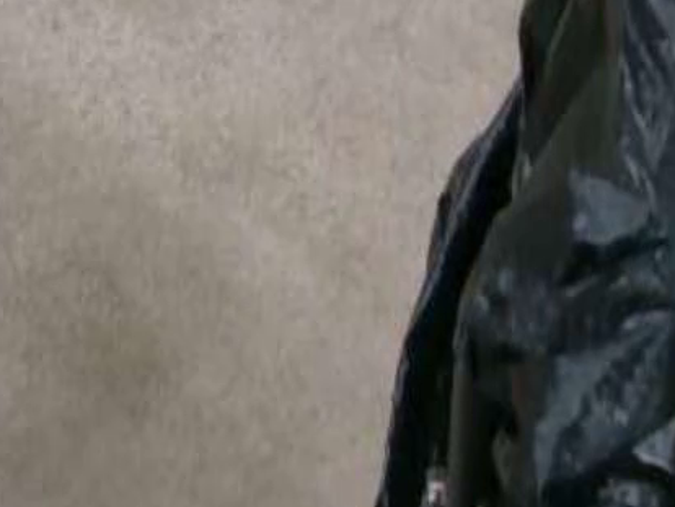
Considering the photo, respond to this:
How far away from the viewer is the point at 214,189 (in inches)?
27.50

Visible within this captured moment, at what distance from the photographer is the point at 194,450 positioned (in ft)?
1.91

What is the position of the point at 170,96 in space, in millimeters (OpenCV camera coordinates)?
(-136, -99, 735)

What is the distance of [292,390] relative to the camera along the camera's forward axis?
2.053 ft

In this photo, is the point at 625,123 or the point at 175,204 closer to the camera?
the point at 625,123

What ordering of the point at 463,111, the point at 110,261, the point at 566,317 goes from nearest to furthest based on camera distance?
the point at 566,317
the point at 110,261
the point at 463,111

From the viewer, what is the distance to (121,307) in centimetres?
61.5

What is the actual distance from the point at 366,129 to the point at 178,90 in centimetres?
17.1

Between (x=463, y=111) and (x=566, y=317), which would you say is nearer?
(x=566, y=317)

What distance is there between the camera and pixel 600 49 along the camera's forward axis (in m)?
0.10

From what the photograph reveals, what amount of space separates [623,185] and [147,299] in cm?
56.4

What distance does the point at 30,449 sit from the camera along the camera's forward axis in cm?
54.9

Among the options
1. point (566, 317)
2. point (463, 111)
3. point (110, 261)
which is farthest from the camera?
point (463, 111)

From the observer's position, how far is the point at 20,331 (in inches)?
23.01

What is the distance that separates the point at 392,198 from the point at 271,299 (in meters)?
0.16

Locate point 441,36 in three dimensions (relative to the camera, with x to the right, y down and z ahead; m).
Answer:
(0.118, -0.182, 0.903)

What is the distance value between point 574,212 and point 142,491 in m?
0.51

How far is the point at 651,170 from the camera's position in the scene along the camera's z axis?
0.287 feet

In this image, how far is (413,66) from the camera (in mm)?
864

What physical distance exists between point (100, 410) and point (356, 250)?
0.23 meters

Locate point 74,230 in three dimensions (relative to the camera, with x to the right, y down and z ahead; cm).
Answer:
(-18.5, -1.1, 63.4)

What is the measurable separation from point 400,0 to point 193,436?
0.47 m

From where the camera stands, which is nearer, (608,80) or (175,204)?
(608,80)
